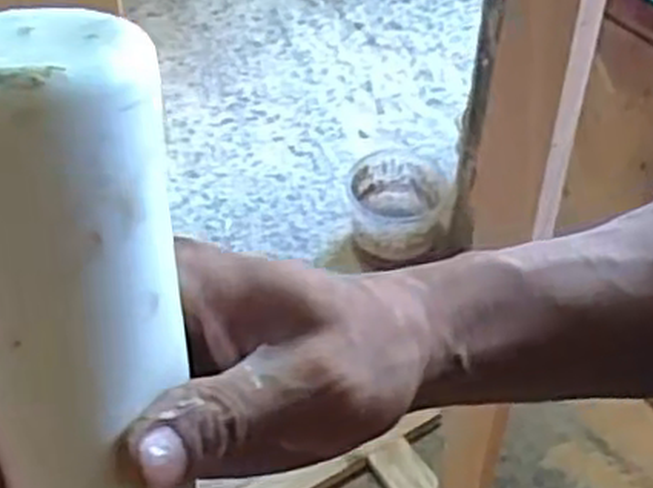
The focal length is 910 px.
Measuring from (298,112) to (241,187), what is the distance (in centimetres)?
29.0

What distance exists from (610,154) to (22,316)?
1271mm

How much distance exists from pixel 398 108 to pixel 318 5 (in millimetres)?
517

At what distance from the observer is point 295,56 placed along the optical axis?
2.442 metres

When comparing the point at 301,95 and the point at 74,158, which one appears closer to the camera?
the point at 74,158

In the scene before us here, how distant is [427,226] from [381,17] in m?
0.921

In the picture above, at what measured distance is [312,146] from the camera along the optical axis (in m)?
2.188

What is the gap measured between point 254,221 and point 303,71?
56.2 centimetres

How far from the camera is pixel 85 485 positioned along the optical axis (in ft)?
0.752

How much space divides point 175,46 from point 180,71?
0.110 meters

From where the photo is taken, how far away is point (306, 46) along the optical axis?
2.470 meters

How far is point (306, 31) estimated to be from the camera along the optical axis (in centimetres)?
253.2

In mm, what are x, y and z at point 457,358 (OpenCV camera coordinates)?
(45, 39, 314)

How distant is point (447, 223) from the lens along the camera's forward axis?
1.868 meters

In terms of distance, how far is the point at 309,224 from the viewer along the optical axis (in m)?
2.010

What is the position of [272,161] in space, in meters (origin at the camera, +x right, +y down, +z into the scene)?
(-0.127, -0.194, 2.148)

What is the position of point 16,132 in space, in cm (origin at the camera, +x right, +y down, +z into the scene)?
(-6.1, -2.2, 17.8)

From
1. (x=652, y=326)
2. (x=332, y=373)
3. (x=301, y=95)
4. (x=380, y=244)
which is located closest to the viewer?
(x=332, y=373)

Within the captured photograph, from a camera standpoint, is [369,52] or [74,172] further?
[369,52]

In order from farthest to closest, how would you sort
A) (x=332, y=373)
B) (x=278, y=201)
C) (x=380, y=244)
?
(x=278, y=201), (x=380, y=244), (x=332, y=373)

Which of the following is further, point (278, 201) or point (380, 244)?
point (278, 201)

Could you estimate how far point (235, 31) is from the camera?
98.61 inches

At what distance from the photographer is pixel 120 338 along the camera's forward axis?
0.215 m
